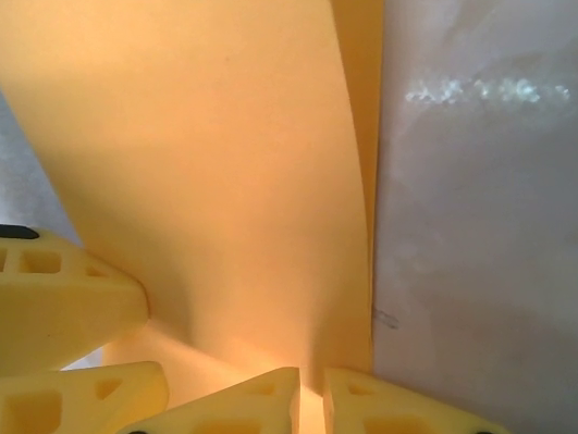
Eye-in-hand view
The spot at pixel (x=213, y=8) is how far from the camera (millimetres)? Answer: Roughly 75 mm.
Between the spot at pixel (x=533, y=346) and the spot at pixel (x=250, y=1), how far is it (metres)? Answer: About 0.070 m.
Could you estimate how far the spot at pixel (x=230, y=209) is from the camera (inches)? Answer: 3.5 in from the camera.
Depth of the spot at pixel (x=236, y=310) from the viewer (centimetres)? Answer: I'd estimate 9.9 cm.
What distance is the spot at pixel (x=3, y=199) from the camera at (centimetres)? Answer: It's about 17.3 cm away.
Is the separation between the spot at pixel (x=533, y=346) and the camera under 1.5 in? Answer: No
